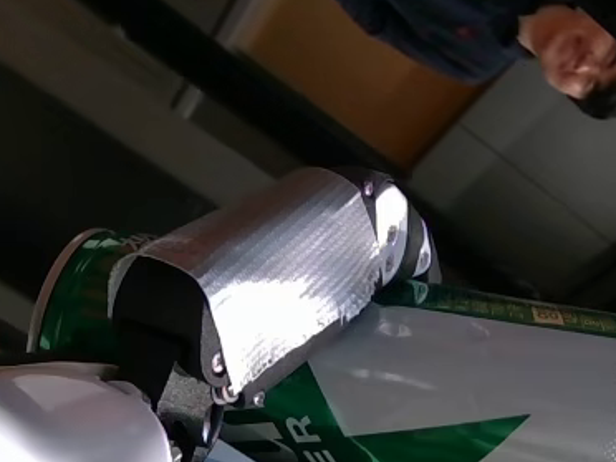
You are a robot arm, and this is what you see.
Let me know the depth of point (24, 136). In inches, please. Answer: 92.0 in
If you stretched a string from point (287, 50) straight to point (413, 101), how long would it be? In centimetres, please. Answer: 50.5 cm
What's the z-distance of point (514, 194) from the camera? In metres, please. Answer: 2.589 m
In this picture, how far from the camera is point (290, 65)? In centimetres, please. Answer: 250.0 cm
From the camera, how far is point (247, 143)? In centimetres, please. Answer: 199.4 cm
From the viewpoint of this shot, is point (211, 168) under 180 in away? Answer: yes
